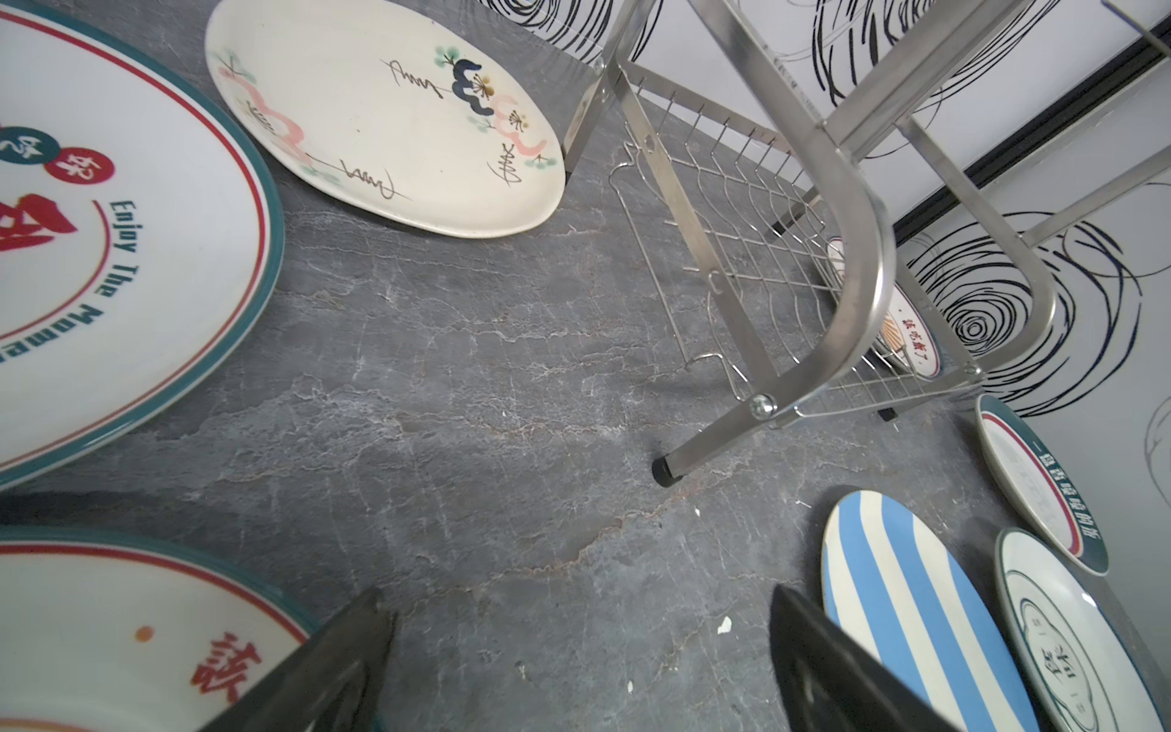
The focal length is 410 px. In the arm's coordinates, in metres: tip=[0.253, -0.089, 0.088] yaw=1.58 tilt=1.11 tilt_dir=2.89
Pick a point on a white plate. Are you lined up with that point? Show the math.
White plate: pixel (372, 100)
Spot straight below the gripper: (473, 630)
Gap right in the picture: about -0.103 m
Gap up in the picture: about 0.264 m
Picture right, in the arm's axes = (cos(yaw), sin(yaw)) = (cos(1.58), sin(1.58)) = (-0.009, 1.000)
Picture up, in the arm's axes = (-sin(yaw), cos(yaw)) = (-1.000, -0.009)
Move = gap right * picture right + gap up * picture up = -0.103 * (-0.009, 1.000) + 0.264 * (-1.000, -0.009) = (-0.263, -0.105) m
Goal = tip + move = (0.253, -0.089) + (-0.263, -0.105) = (-0.010, -0.194) m
Distance to move = sqrt((-0.263)^2 + (-0.105)^2) = 0.283 m
Lined up (within 0.02 m)? 0.283 >= 0.02, so no
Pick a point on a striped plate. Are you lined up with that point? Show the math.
Striped plate: pixel (904, 603)
Spot straight below the gripper: (473, 630)
Gap right in the picture: about 0.307 m
Gap up in the picture: about 0.019 m
Picture right, in the arm's axes = (cos(yaw), sin(yaw)) = (cos(1.58), sin(1.58)) = (-0.009, 1.000)
Picture up, in the arm's axes = (-sin(yaw), cos(yaw)) = (-1.000, -0.009)
Move = gap right * picture right + gap up * picture up = 0.307 * (-0.009, 1.000) + 0.019 * (-1.000, -0.009) = (-0.022, 0.307) m
Goal = tip + move = (0.253, -0.089) + (-0.022, 0.307) = (0.231, 0.218) m
Distance to move = sqrt((-0.022)^2 + 0.307^2) = 0.308 m
Lined up (within 0.02 m)? 0.308 >= 0.02, so no
